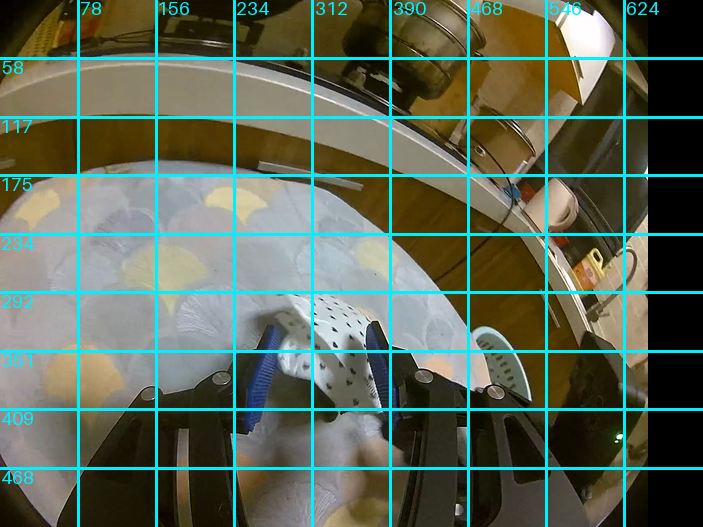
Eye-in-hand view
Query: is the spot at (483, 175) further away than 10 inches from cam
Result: yes
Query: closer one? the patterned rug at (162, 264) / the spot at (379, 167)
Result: the patterned rug at (162, 264)
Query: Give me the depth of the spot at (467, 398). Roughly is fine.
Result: 3 inches
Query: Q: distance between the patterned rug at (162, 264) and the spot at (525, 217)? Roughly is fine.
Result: 43 inches
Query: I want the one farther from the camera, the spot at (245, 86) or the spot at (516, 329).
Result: the spot at (516, 329)
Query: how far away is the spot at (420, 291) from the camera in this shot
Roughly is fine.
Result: 10 inches
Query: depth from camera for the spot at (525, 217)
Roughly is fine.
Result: 29 inches
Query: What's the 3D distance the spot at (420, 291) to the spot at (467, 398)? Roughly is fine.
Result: 8 inches
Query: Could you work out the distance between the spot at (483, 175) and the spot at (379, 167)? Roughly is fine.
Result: 24 inches
